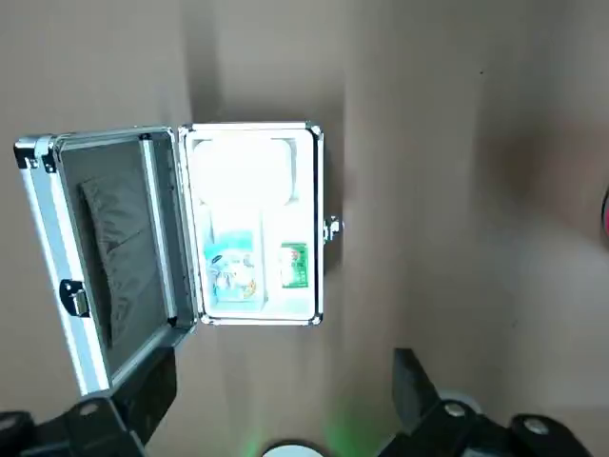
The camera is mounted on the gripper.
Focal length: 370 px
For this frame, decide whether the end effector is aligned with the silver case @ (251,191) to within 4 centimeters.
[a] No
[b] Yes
[a]
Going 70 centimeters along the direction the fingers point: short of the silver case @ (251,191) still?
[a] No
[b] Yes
[a]
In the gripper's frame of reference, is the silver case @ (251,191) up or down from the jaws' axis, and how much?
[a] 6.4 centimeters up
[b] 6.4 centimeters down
[a]
